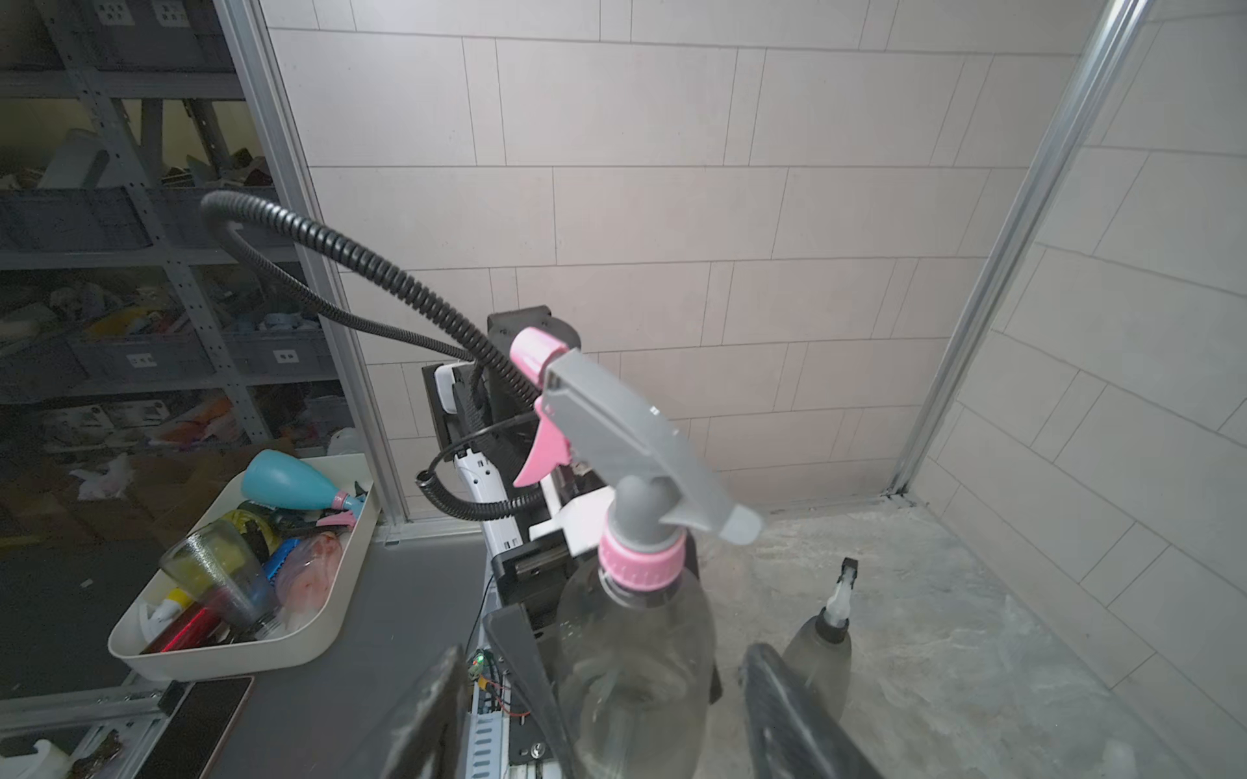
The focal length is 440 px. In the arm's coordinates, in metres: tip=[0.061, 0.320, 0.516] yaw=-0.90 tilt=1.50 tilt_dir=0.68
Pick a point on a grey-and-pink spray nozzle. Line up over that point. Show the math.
Grey-and-pink spray nozzle: at (599, 420)
Going straight down, the gripper lands: below the image
Gap right in the image ~ -0.002 m
Gap up in the image ~ 0.058 m
Image right, in the arm's axes = (cos(yaw), sin(yaw)) = (cos(-0.90), sin(-0.90)) = (0.622, -0.783)
Image up, in the arm's axes = (-sin(yaw), cos(yaw)) = (0.783, 0.622)
Move = gap right * image right + gap up * image up = -0.002 * (0.622, -0.783) + 0.058 * (0.783, 0.622) = (0.044, 0.038) m
New position = tip + move = (0.061, 0.320) + (0.044, 0.038) = (0.105, 0.358) m
Length of the move = sqrt(0.044**2 + 0.038**2) = 0.058 m
Lined up before the move (within 0.02 m)? 0.058 >= 0.02, so no
